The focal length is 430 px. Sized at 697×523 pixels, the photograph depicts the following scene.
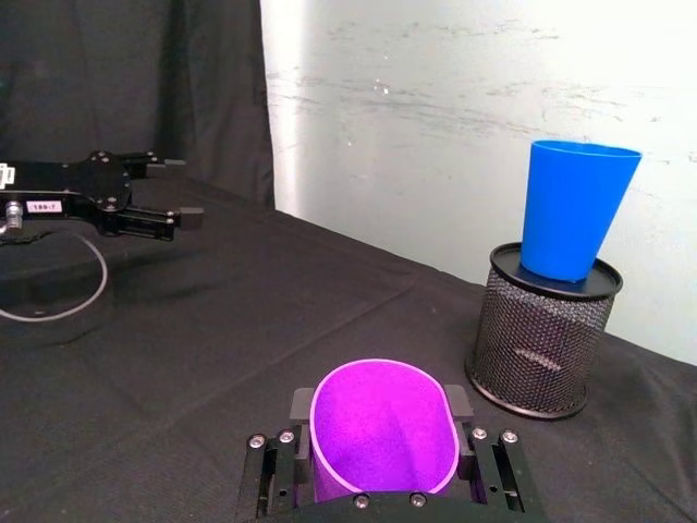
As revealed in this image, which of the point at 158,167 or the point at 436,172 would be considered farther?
the point at 436,172

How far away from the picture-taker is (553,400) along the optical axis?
11.36 inches

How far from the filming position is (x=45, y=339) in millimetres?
340

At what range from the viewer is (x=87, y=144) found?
29.35 inches

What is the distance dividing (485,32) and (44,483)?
77.4cm

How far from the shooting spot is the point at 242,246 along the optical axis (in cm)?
54.8

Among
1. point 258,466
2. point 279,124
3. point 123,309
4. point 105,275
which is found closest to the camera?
point 258,466

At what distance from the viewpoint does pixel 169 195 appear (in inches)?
29.14

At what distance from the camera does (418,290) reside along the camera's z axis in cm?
45.8

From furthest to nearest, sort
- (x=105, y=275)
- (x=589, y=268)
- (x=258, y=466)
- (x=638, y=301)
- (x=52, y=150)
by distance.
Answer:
(x=52, y=150) → (x=638, y=301) → (x=105, y=275) → (x=589, y=268) → (x=258, y=466)

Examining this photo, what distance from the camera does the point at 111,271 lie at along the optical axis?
0.457 m

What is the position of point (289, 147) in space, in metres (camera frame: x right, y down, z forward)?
(-0.146, -0.285, 1.067)

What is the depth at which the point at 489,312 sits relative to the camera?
29.8cm

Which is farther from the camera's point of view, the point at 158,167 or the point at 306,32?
the point at 306,32

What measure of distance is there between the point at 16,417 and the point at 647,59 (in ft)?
2.512

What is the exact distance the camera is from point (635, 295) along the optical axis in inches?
25.52

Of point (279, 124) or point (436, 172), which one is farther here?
point (279, 124)

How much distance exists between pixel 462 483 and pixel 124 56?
2.705 ft

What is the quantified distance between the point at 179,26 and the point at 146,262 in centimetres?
53.9

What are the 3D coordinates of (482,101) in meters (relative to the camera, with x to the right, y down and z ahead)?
(0.228, -0.271, 0.720)

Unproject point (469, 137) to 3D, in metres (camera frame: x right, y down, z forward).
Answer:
(0.215, -0.219, 0.753)

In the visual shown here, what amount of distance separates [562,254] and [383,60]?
67.8cm

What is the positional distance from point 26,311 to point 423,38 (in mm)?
719
